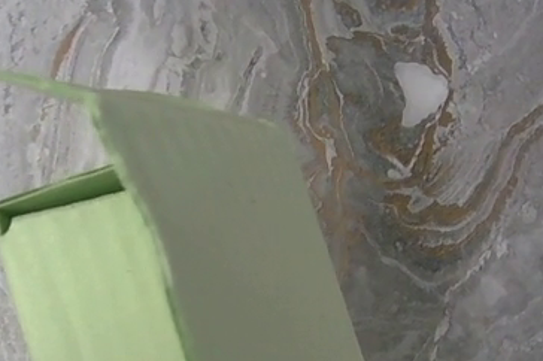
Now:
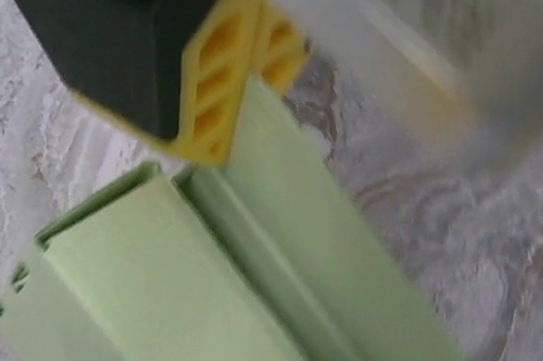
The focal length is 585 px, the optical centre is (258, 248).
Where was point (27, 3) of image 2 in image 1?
moved
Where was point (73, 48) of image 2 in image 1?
moved
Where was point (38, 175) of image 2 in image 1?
hidden
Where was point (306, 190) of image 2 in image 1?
moved
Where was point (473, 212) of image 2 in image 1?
out of view
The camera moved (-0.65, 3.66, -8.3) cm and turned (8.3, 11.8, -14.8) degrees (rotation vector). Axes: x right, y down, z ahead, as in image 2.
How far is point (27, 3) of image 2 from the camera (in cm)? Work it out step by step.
Match in image 1: it moved, so can't triangulate
Estimated depth ≈ 11.9 cm
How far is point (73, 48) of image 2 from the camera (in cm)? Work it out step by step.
Match in image 1: it moved, so can't triangulate
Estimated depth ≈ 11.8 cm
